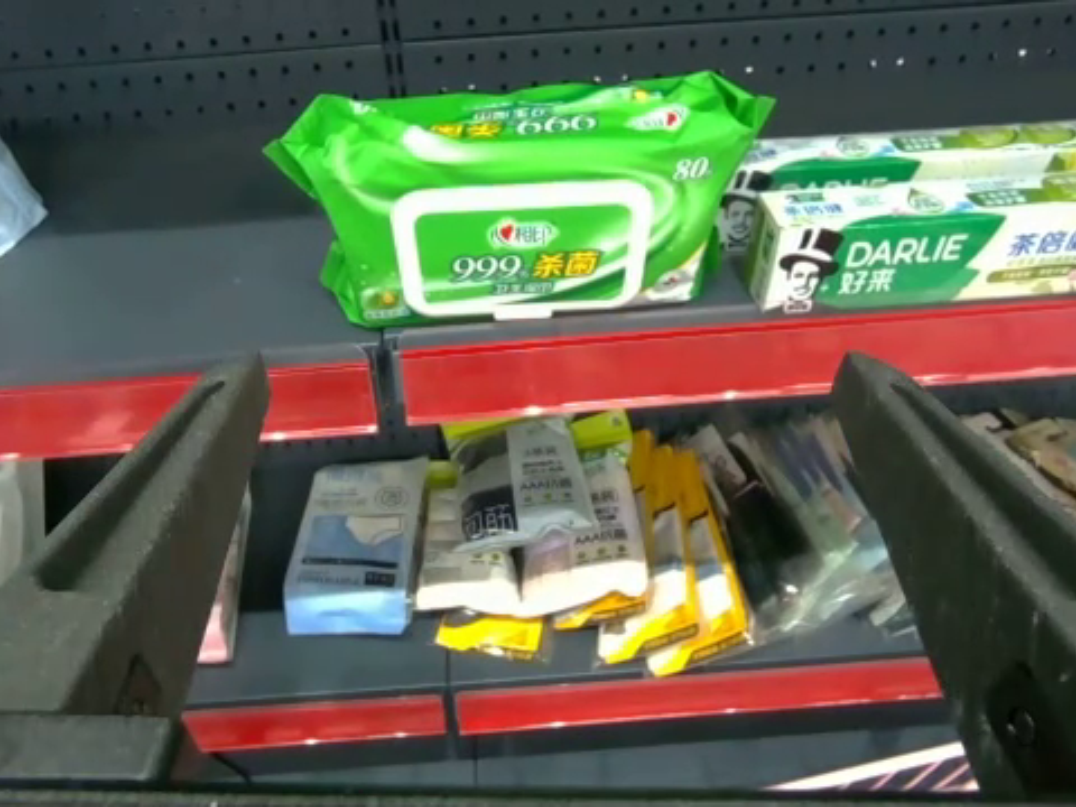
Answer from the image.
Would nudging the tall pale blue wipes pack at (350,563) leftward in the camera's view give it more room from the green wipes pack at (521,205)?
=> yes
Towing the tall pale blue wipes pack at (350,563) and the green wipes pack at (521,205) away from the lens together, is the green wipes pack at (521,205) the trailing one?
=> yes
